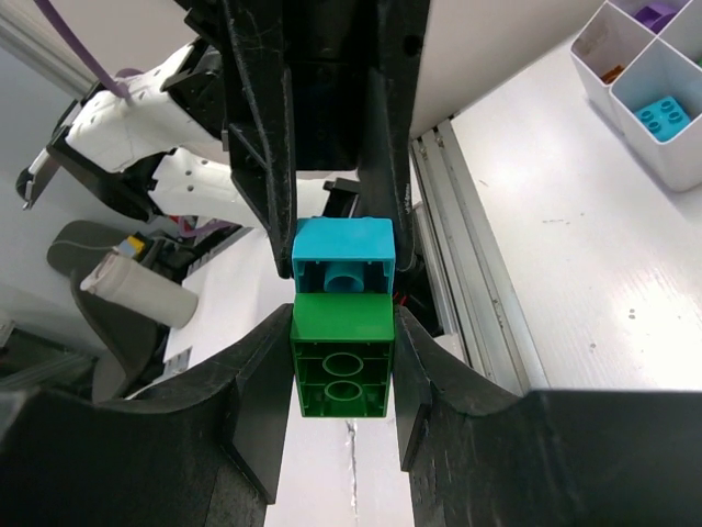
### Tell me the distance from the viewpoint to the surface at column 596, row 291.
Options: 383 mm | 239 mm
383 mm

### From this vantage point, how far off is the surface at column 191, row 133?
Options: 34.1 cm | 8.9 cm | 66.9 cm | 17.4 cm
34.1 cm

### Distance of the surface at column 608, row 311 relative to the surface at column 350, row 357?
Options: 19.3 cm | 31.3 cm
31.3 cm

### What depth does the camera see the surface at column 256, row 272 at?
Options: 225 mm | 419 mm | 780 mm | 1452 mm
780 mm

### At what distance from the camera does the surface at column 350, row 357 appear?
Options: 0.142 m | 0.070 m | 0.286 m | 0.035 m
0.142 m

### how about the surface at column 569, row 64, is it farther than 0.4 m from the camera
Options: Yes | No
Yes

